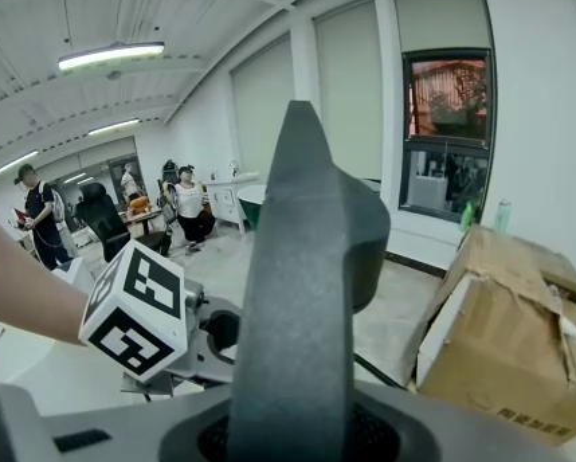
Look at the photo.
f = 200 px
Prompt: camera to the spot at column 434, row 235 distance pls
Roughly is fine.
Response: I'd estimate 1.4 m.

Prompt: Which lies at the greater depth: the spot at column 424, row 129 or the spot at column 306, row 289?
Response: The spot at column 424, row 129.

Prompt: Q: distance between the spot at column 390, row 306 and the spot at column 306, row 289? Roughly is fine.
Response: Approximately 1.4 m.

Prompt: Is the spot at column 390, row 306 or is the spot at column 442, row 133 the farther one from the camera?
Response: The spot at column 442, row 133 is more distant.

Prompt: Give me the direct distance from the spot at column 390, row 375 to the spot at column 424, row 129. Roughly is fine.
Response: 1.9 m or so.

